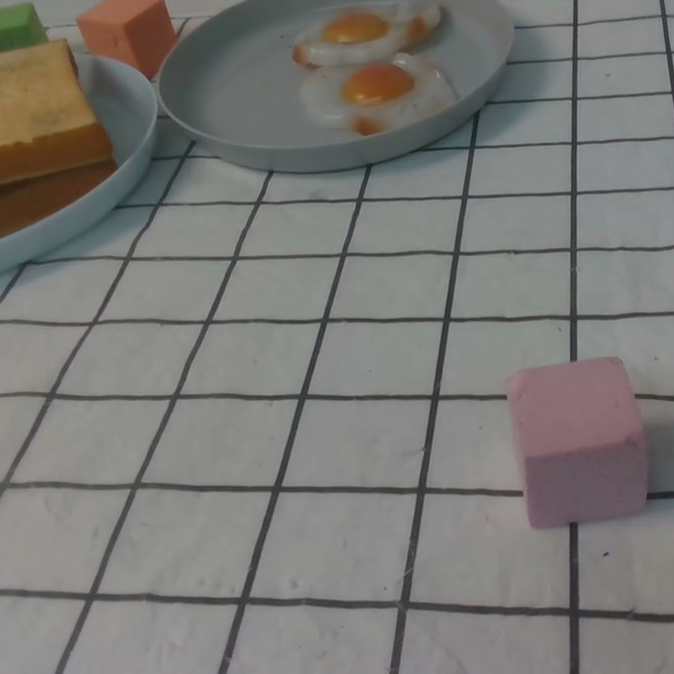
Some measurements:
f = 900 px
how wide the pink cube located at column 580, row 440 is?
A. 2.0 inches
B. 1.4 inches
B. 1.4 inches

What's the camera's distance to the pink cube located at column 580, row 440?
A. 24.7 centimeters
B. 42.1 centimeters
A. 24.7 centimeters

